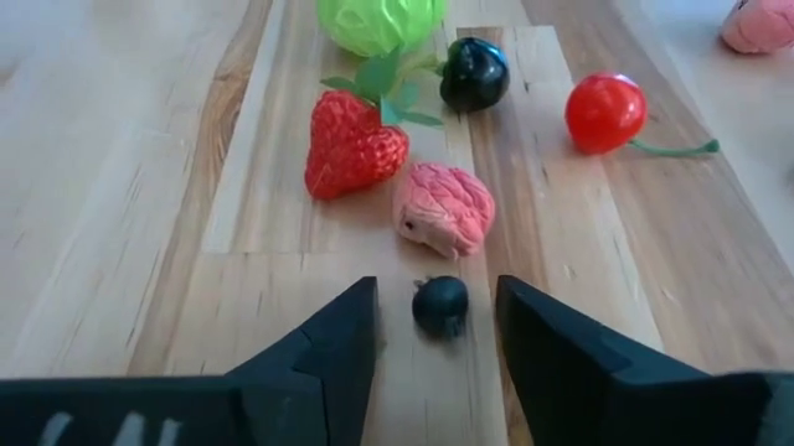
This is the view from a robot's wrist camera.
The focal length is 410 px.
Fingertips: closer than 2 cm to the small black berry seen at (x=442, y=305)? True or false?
True.
